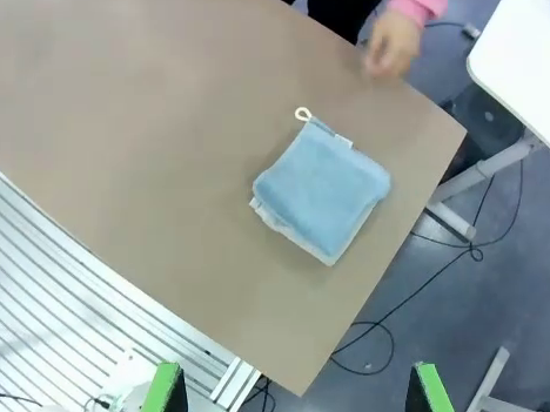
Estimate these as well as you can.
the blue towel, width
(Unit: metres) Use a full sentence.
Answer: In reality, the blue towel is 0.169 meters wide.
